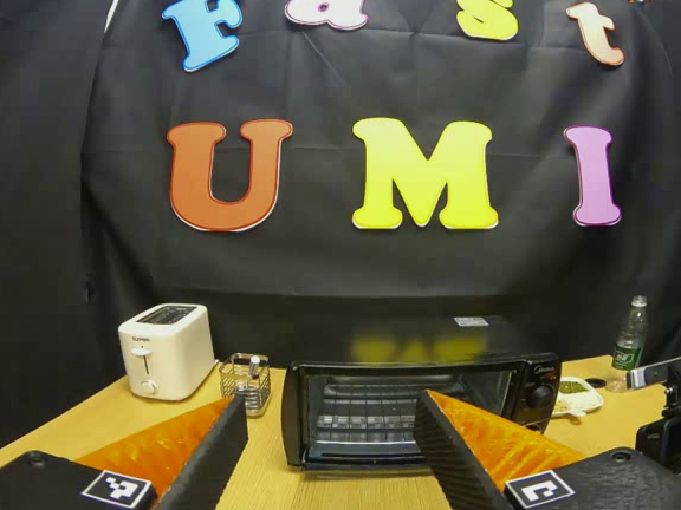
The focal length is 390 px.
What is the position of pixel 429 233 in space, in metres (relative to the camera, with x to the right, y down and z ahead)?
(0.190, -0.052, 0.786)

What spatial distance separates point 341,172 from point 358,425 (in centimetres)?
57.6

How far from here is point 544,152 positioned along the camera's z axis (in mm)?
769

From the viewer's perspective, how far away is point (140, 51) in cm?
75.8

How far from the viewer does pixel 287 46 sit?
798 millimetres

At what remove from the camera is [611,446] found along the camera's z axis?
1.208 feet

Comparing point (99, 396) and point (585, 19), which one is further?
point (585, 19)

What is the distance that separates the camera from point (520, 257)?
766mm

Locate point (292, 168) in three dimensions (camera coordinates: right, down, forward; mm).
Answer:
(-105, -216, 804)

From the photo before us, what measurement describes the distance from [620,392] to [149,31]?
1451 mm

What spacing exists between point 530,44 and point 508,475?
1089mm

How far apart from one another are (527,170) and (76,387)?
1233 mm

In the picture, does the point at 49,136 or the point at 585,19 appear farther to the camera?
the point at 585,19

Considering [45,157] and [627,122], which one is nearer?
[45,157]

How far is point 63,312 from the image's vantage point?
2.267 ft

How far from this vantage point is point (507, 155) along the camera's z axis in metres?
0.789

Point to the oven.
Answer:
(414, 388)

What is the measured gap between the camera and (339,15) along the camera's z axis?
80.2 cm
